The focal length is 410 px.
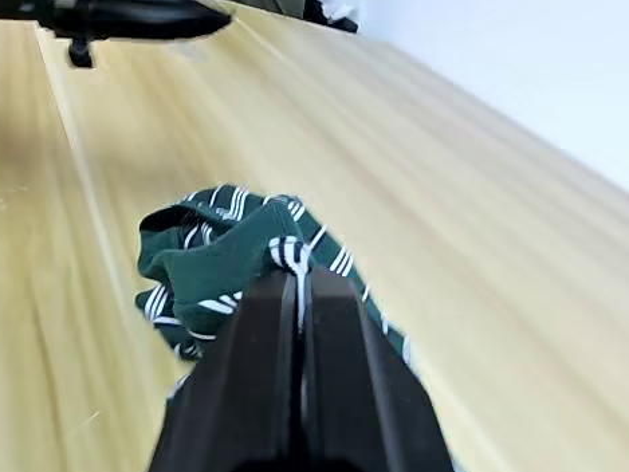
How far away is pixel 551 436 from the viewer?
246mm

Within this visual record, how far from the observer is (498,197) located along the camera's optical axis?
1.640ft

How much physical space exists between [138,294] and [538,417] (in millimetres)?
249

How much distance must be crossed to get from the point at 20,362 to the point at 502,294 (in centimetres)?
33.2

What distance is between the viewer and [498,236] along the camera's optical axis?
1.383 ft

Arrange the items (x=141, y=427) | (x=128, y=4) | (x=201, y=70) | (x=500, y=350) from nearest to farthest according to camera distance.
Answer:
(x=141, y=427) → (x=128, y=4) → (x=500, y=350) → (x=201, y=70)

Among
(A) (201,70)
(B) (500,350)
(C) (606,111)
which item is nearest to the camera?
(B) (500,350)

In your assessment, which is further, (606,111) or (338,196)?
(606,111)

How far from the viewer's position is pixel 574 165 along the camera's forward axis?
2.329 feet

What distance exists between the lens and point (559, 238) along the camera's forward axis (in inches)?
18.38

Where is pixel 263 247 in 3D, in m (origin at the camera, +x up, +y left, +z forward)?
(-0.003, 0.014, 0.108)

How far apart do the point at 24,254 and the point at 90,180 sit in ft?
0.269

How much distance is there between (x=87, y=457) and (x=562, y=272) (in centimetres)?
41.6

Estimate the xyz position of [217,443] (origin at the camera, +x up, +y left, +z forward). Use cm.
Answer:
(-2.9, 1.3, 5.6)

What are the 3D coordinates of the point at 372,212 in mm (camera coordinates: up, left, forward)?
(22, -54, 381)

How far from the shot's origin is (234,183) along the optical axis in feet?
1.135

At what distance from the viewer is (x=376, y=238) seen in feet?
1.146

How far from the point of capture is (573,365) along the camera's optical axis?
30.3cm

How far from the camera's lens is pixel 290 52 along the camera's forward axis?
27.98 inches

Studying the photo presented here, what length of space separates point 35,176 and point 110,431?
18.9 centimetres

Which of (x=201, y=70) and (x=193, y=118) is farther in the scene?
(x=201, y=70)

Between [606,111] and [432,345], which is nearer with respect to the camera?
[432,345]

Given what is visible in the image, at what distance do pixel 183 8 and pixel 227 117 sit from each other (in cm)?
21.0
